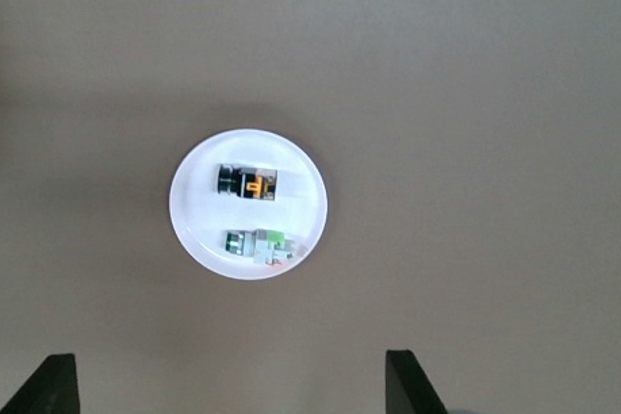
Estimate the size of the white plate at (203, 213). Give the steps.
True size ≈ 18.5 cm
Edges: (169, 204), (326, 204)
Size in the image = 326 - 169 = 157 px
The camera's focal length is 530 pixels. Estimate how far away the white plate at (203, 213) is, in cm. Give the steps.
Distance from the camera = focal length · true size / size in the image = 530 · 18.5 / 157 = 62.5 cm
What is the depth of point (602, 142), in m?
0.599
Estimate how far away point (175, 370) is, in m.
0.690
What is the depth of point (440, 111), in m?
0.595
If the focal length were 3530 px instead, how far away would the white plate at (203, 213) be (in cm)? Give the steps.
Distance from the camera = focal length · true size / size in the image = 3530 · 18.5 / 157 = 416.0 cm
